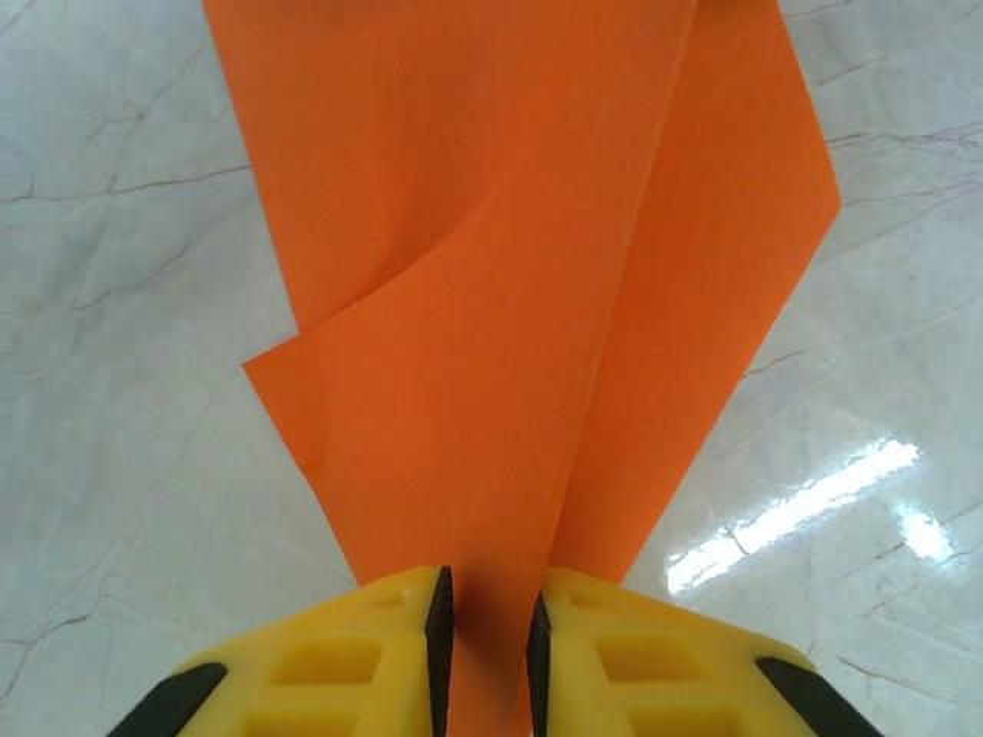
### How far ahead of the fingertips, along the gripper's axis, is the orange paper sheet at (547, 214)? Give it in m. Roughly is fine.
I'd say 0.03 metres.

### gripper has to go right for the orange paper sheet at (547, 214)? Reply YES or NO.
YES.

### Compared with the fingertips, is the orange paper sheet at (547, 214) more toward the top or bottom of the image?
The orange paper sheet at (547, 214) is nearer the top of the image than the fingertips.

